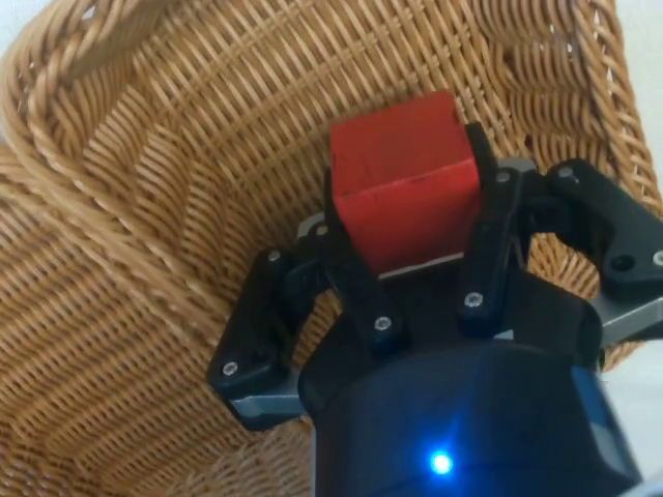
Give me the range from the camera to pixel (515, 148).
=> 31.0 centimetres
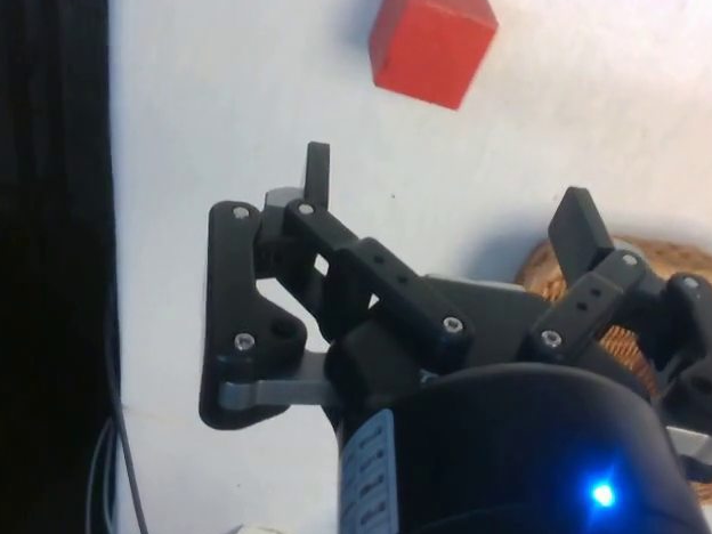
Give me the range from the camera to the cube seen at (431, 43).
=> 33.9 centimetres
